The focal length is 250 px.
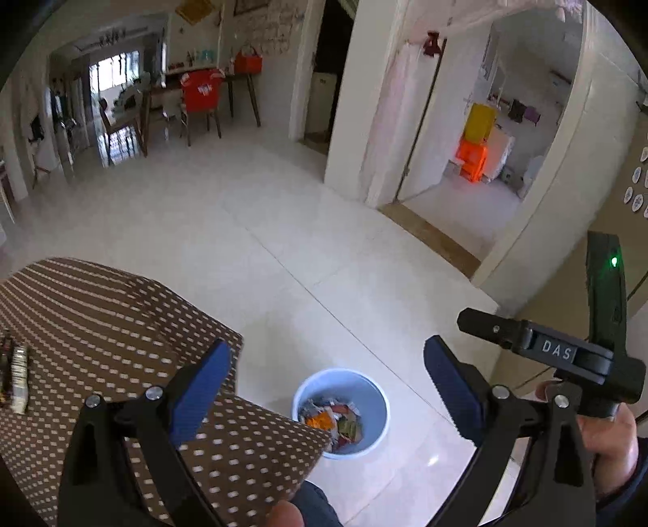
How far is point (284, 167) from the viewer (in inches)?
84.61

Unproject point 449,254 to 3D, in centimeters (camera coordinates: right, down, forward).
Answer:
(91.2, -11.6, 166.0)

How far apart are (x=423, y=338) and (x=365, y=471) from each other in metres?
0.693

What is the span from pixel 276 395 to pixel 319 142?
2797 mm

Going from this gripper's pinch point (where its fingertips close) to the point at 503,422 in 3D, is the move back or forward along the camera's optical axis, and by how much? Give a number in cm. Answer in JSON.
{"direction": "back", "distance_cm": 8.1}

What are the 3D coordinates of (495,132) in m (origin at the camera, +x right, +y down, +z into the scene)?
(2.404, -1.922, 2.483)

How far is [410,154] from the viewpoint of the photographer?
1.734m

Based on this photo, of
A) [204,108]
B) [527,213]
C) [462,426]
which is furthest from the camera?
[204,108]

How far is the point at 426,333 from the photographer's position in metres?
1.163

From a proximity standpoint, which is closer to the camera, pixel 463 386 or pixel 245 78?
pixel 463 386

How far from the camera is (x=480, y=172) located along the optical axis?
9.432 feet

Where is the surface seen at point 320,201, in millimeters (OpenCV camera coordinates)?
(-30, -515, 1823)

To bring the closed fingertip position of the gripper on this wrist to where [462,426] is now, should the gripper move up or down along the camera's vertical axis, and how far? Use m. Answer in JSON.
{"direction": "down", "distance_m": 0.021}

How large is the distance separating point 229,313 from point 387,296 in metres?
0.805

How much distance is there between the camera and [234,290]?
116.1cm

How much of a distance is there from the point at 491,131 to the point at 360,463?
3888 millimetres

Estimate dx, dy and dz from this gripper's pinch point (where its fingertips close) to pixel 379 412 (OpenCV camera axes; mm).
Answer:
(190, 454, 616)

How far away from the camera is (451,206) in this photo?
224.4 cm

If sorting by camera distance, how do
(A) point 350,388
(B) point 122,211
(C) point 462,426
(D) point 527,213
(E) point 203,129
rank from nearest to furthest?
1. (C) point 462,426
2. (A) point 350,388
3. (D) point 527,213
4. (B) point 122,211
5. (E) point 203,129

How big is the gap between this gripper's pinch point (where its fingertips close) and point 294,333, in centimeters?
97.1

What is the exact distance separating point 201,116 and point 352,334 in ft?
11.572

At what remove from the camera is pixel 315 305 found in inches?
46.45

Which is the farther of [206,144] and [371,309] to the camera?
[206,144]

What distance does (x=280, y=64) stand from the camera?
7.205 ft

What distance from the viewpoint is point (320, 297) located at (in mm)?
1219

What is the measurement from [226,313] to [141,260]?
676 mm

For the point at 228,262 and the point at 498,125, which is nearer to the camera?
the point at 228,262
